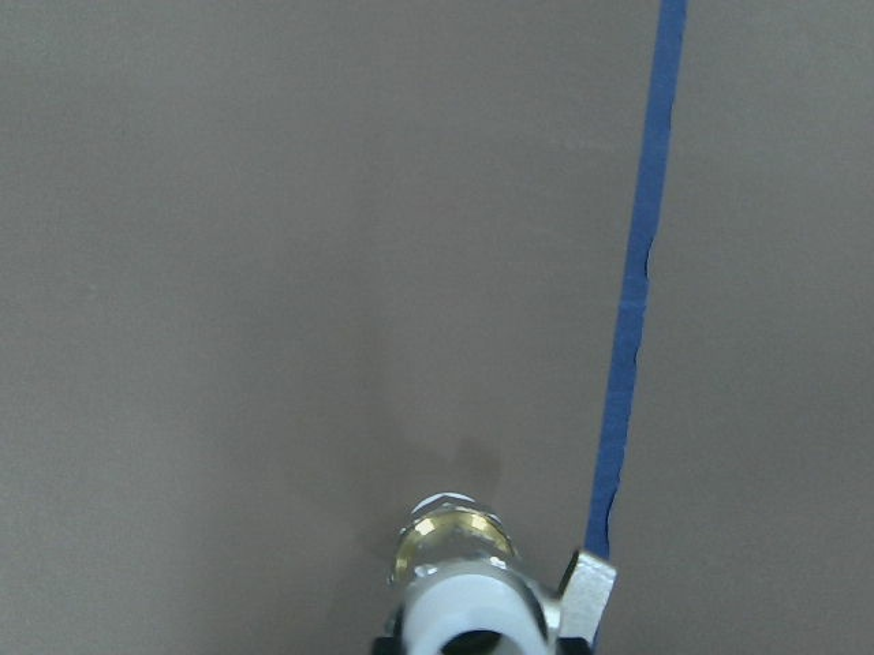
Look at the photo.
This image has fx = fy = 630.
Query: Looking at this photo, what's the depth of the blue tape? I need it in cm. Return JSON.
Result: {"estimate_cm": 24.0}
